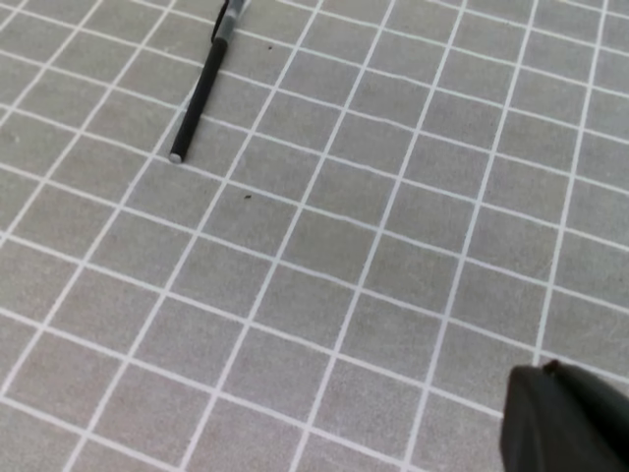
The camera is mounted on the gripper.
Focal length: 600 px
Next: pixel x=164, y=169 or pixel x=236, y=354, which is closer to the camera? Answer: Looks like pixel x=236, y=354.
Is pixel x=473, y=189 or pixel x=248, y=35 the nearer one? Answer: Pixel x=473, y=189 is in front.
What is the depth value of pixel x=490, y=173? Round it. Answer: That's 37 centimetres.
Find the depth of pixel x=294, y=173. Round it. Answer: It's about 36 centimetres away.
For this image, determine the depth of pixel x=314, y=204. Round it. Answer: Depth: 35 centimetres.
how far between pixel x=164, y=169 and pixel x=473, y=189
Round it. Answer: It's about 19 centimetres.
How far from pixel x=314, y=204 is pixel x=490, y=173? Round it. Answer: Roughly 11 centimetres.
